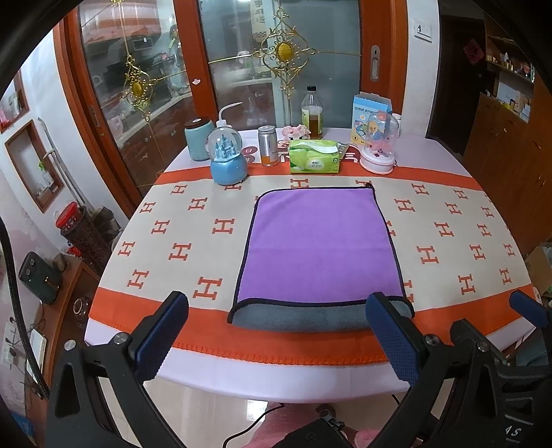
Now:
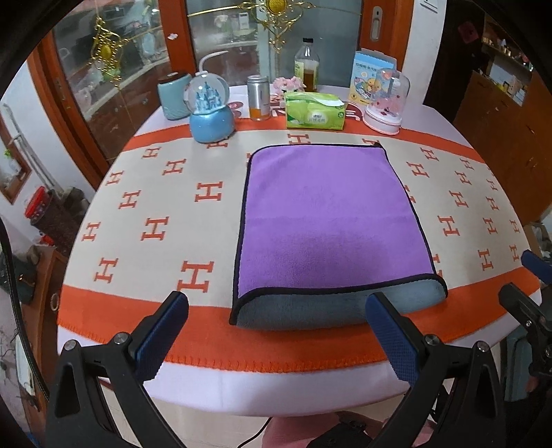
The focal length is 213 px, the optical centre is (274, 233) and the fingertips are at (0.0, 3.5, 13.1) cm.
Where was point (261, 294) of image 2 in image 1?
[252, 303]
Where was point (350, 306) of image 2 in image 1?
[319, 318]
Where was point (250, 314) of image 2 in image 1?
[242, 316]
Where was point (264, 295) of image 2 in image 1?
[254, 304]
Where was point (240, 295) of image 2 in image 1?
[237, 303]
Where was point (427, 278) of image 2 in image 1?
[393, 300]
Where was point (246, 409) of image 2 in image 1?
[233, 390]
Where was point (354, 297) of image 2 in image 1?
[324, 311]
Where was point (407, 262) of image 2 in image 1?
[378, 286]
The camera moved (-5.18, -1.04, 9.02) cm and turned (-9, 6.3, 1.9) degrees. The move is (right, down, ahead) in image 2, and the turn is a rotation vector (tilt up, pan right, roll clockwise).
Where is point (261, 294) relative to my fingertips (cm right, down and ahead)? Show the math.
Same point in image 1: (252, 303)
Lens distortion: small
Corrected for the turn = (252, 303) rotated by (9, -6.3, -1.9) degrees = (231, 269)
Disparity in x = 231 - 261 = -30 px
Pixels from centre = 231 - 274 = -43 px
Depth = (focal length * move right - pixels from centre * move ahead) / disparity = (213 * (-5.18) - (-43) * 9.02) / (-30) = (-1103.34 - (-387.86)) / (-30) = -715.48 / (-30) = 23.8 cm
Right of the camera ~ -1.5 cm
Down from the camera ~ 7.0 cm
Offset = (right, down, depth) - fingertips = (-1.5, 7.0, 23.8) - (0.0, 3.5, 13.1) = (-1.5, 3.5, 10.7) cm
Between the fingers? no
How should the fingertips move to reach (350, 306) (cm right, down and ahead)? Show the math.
Same point in image 1: (319, 318)
Lens distortion: small
Corrected for the turn = (319, 318) rotated by (9, -6.3, -1.9) degrees = (296, 279)
Disparity in x = 296 - 350 = -54 px
Pixels from centre = 296 - 274 = 22 px
Depth = (focal length * move right - pixels from centre * move ahead) / disparity = (213 * (-5.18) - 22 * 9.02) / (-54) = (-1103.34 - 198.44) / (-54) = -1301.78 / (-54) = 24.1 cm
Right of the camera ~ 9.3 cm
Down from the camera ~ 9.1 cm
Offset = (right, down, depth) - fingertips = (9.3, 9.1, 24.1) - (0.0, 3.5, 13.1) = (9.3, 5.6, 11.0) cm
Between the fingers? no
